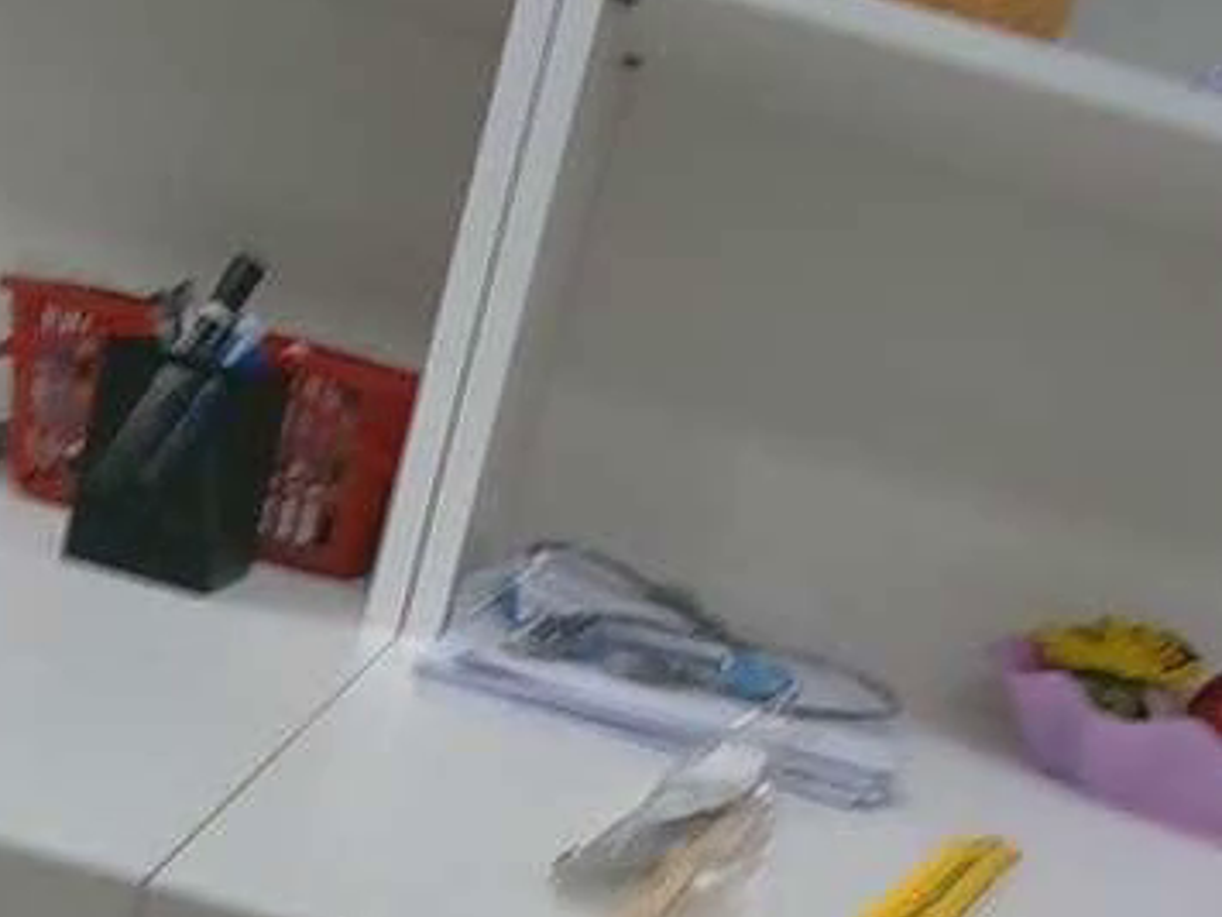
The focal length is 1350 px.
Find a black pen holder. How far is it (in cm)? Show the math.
Location: (180, 444)
Opposite edges: (150, 580), (198, 369)
Size in pixels = √((198 - 150)² + (580 - 369)²) = 216 px
Physical size ≈ 10.2 cm
Distance from the camera = focal length × physical size / size in pixels = 1350 × 10.2 / 216 = 63.7 cm
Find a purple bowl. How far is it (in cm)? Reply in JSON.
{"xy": [1172, 771], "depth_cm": 67.8}
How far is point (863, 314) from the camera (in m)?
0.835
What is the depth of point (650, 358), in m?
0.849
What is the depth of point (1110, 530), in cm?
85.3
